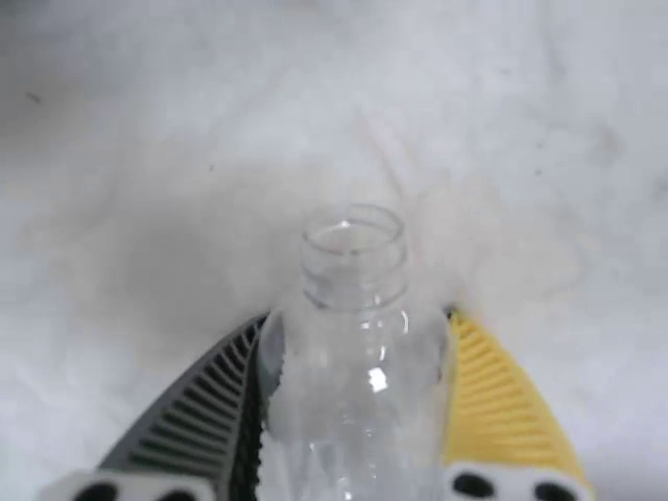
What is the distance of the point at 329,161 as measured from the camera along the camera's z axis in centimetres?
11.5

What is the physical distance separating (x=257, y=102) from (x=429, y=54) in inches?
1.56

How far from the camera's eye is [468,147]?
11.3 centimetres

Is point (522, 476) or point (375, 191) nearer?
point (522, 476)

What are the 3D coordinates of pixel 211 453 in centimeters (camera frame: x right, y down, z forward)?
(-2.2, 3.5, 8.3)

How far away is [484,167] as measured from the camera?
0.377 ft

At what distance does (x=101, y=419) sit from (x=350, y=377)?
3.80 inches

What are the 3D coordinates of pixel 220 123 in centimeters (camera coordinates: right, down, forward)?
(-2.7, -3.0, 11.0)

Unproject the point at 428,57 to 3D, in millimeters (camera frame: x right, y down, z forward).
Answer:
(21, -43, 103)

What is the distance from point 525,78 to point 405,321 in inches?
2.44

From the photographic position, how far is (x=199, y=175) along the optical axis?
0.382 ft

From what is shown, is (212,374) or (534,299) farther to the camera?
(534,299)

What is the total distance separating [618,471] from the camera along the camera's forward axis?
16.7 cm

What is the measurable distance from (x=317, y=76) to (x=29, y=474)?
0.172 m

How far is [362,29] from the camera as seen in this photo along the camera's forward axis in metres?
0.101

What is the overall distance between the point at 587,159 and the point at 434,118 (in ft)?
0.127

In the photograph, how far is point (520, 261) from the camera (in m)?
0.127

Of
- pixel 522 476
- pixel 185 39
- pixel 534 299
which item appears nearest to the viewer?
pixel 522 476

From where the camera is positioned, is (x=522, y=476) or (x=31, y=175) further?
(x=31, y=175)

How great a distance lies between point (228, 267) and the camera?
0.422ft

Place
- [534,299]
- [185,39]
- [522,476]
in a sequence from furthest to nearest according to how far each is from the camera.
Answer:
[534,299], [185,39], [522,476]

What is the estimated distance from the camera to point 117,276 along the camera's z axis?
0.130 m
